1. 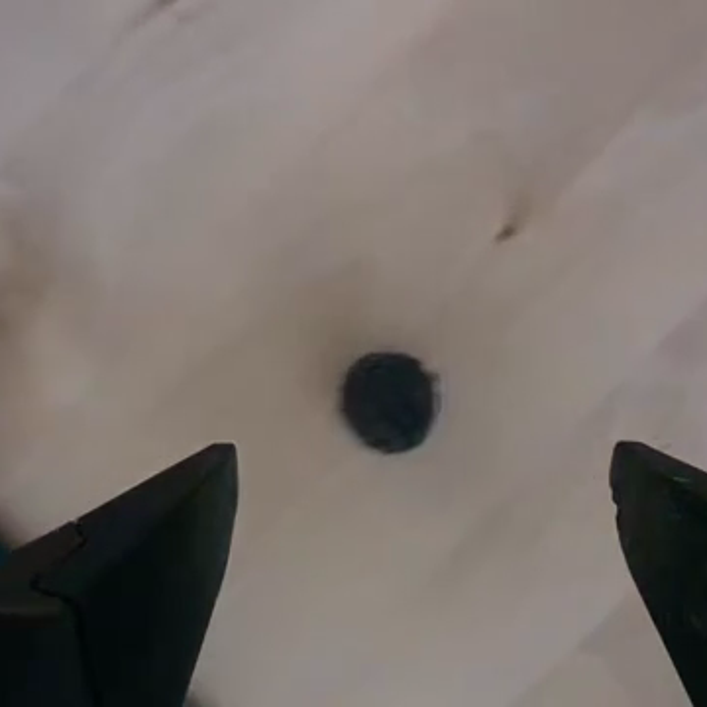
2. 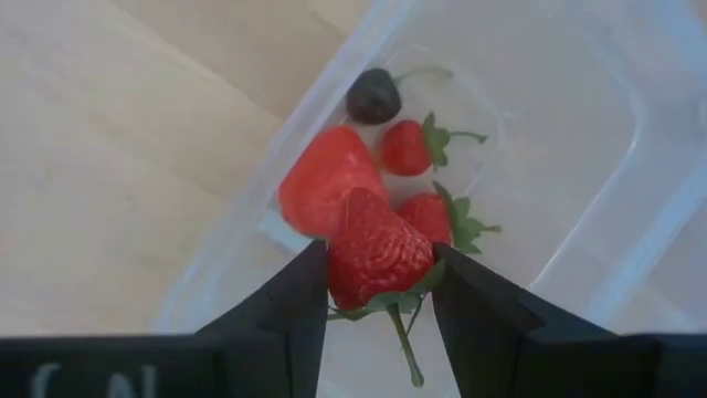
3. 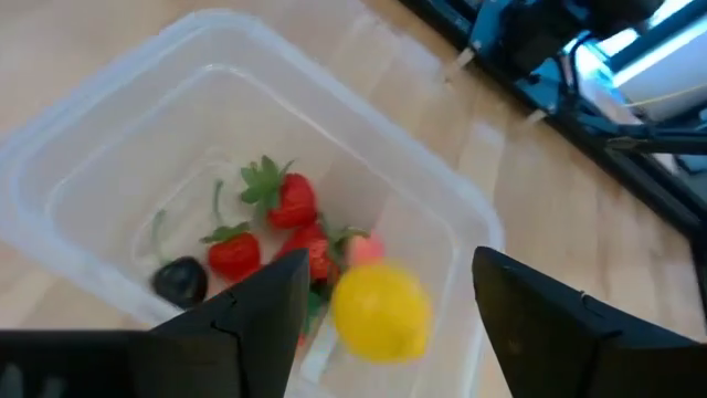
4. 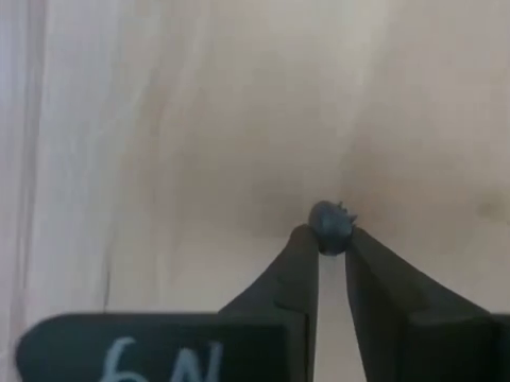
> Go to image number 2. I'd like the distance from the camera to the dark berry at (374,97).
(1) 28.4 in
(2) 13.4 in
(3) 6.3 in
3
